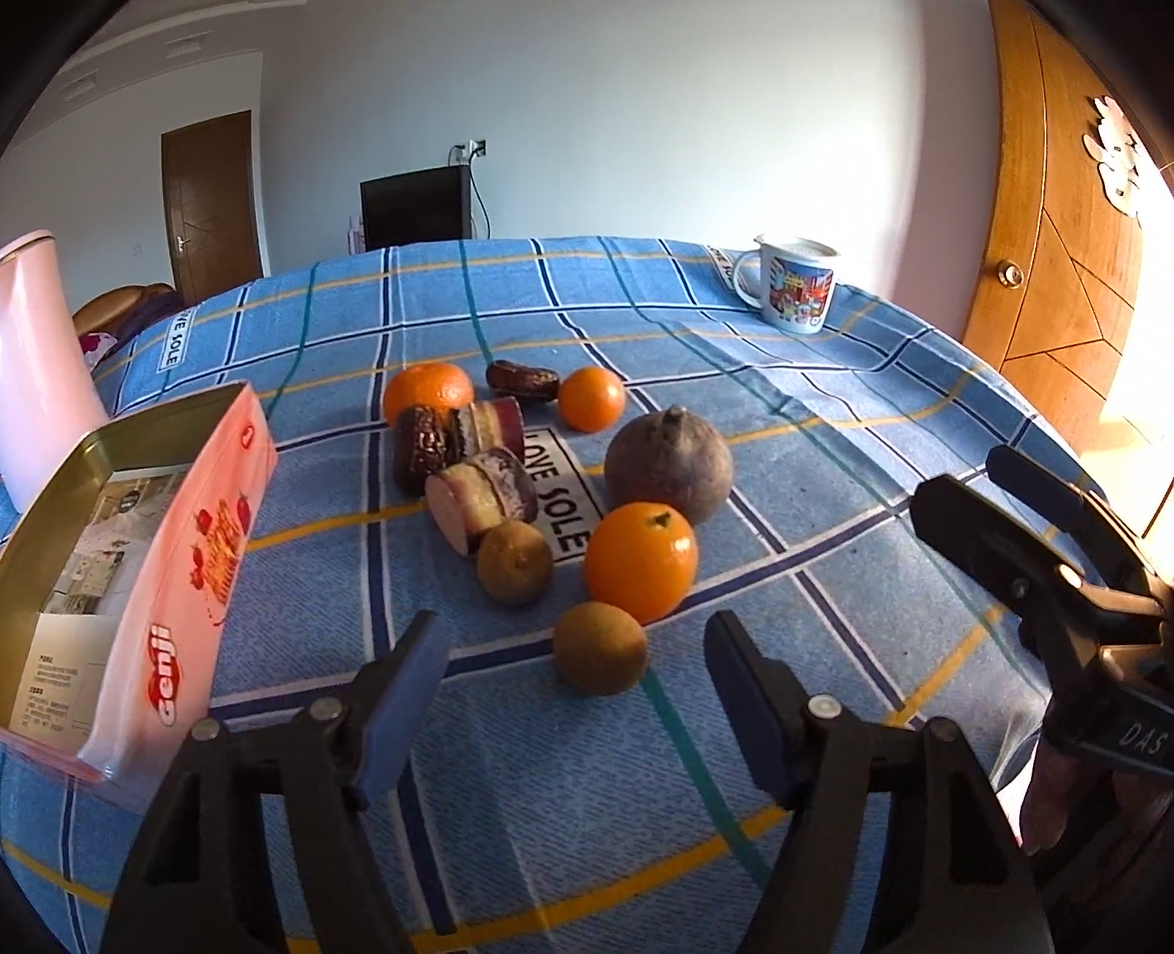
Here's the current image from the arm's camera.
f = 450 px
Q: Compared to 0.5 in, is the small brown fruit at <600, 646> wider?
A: yes
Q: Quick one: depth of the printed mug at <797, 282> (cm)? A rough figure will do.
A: Its depth is about 38 cm.
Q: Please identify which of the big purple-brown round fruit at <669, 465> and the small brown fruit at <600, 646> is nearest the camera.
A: the small brown fruit
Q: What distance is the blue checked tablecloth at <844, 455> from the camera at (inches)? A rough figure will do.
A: 9 in.
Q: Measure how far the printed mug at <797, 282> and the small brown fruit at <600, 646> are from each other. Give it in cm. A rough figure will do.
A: roughly 43 cm
